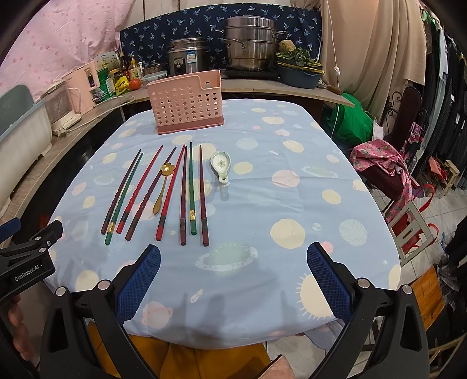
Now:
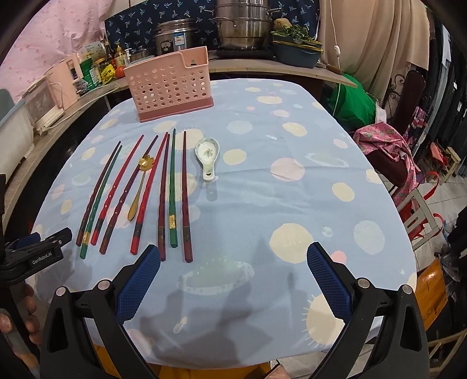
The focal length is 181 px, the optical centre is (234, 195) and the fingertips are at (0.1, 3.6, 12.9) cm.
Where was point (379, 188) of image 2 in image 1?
[363, 195]
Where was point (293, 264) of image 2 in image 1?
[289, 249]
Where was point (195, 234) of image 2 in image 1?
[211, 225]
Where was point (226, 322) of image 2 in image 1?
[234, 293]
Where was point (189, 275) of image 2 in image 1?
[206, 255]
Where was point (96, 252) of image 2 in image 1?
[122, 239]
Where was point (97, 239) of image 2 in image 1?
[122, 229]
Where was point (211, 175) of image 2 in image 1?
[225, 179]
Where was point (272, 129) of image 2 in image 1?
[275, 145]
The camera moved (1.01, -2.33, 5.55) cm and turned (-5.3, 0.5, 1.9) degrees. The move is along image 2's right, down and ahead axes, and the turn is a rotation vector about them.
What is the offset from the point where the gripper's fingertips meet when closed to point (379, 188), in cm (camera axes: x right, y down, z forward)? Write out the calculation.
Match in image 1: (363, 195)
Lens distortion: too large to triangulate
Depth: about 21.9 cm
Right of the camera: about 22.9 cm
Down from the camera: about -1.1 cm
Offset = (right, down, depth) - fingertips = (22.9, -1.1, 21.9) - (0.1, 3.6, 12.9) = (22.8, -4.7, 9.0) cm
Would the fingertips close on that exact spot? no
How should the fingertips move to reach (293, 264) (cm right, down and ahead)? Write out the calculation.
Match in image 1: (289, 249)
Lens distortion: small
Corrected for the turn = (289, 249) rotated by (5.3, -0.5, -1.9) degrees = (288, 229)
Parallax in y = 229 - 264 = -35 px
Pixels from centre = 229 - 195 = 34 px
Depth = (focal length * move down - pixels from centre * move ahead) / parallax = (181 * (-2.33) - 34 * 5.55) / (-35) = (-421.73 - 188.7) / (-35) = -610.43 / (-35) = 17.4 cm
Right of the camera: about 6.2 cm
Down from the camera: about 7.3 cm
Offset = (right, down, depth) - fingertips = (6.2, 7.3, 17.4) - (0.1, 3.6, 12.9) = (6.1, 3.7, 4.5) cm
Would the fingertips close on that exact spot? no
